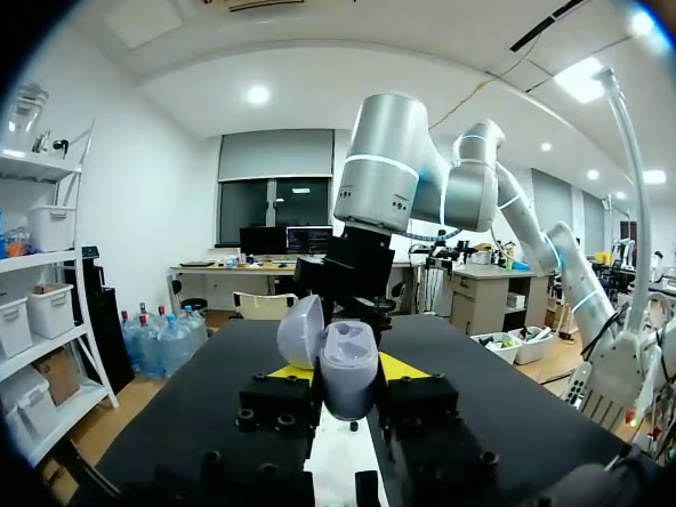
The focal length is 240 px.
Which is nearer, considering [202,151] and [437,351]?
[437,351]

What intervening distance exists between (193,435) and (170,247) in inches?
105.63

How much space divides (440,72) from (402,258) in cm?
217.3

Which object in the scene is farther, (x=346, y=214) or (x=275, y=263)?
(x=275, y=263)

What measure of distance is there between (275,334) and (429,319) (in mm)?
468

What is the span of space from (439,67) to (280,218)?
255.3cm

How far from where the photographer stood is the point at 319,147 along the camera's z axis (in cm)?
300.8

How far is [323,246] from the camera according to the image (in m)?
2.769

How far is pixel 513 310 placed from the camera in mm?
1673

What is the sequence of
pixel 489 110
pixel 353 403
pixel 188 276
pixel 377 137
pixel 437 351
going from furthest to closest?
pixel 188 276 > pixel 489 110 > pixel 437 351 > pixel 377 137 > pixel 353 403

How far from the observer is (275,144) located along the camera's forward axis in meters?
2.977

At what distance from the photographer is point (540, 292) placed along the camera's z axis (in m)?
1.623

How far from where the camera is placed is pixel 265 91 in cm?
193.9

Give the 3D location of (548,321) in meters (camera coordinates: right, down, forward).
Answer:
(2.417, 0.754, 1.886)

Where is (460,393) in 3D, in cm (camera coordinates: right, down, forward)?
(20.3, 23.2, 31.3)

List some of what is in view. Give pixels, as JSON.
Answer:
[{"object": "case", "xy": [349, 361]}]

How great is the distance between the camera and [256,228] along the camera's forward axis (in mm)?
2725

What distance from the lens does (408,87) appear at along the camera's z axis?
1.862 m
